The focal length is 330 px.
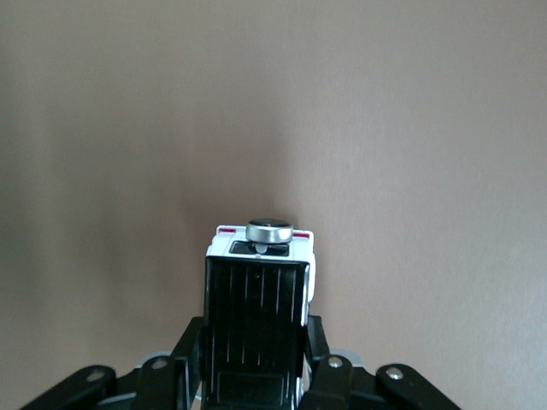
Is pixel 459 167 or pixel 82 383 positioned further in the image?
pixel 459 167

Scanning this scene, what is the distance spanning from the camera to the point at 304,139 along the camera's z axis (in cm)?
18.4

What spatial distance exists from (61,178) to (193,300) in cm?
10.3

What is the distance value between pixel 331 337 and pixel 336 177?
0.10m

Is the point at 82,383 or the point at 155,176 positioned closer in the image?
the point at 82,383

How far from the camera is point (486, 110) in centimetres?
18.1

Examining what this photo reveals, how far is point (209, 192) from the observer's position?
18.8 centimetres

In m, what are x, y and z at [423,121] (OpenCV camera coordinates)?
(0.081, -0.048, 0.182)

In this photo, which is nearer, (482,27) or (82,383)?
(82,383)

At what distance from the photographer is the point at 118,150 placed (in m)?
0.19

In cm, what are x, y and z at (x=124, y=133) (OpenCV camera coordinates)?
(-8.5, -4.2, 18.5)

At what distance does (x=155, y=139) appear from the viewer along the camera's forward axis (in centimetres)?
18.5

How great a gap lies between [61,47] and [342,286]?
0.21 metres

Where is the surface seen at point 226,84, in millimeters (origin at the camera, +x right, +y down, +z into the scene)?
(-27, -68, 181)

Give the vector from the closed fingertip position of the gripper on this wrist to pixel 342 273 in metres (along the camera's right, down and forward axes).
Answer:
(0.049, -0.025, 0.028)

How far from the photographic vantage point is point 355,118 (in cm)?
18.2

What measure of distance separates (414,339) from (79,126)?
9.06 inches

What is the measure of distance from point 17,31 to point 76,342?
18.0 cm

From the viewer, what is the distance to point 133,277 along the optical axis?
19.4 centimetres

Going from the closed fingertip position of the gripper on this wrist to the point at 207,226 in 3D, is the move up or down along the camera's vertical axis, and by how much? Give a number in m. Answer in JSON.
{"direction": "up", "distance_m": 0.052}

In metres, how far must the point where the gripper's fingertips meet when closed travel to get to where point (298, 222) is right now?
0.06

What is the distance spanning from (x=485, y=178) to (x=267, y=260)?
0.14 meters

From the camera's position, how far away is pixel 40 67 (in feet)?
0.59

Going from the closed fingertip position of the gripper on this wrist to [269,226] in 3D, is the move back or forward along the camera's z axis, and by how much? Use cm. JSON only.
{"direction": "back", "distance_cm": 2.4}

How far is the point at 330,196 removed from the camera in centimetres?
18.7
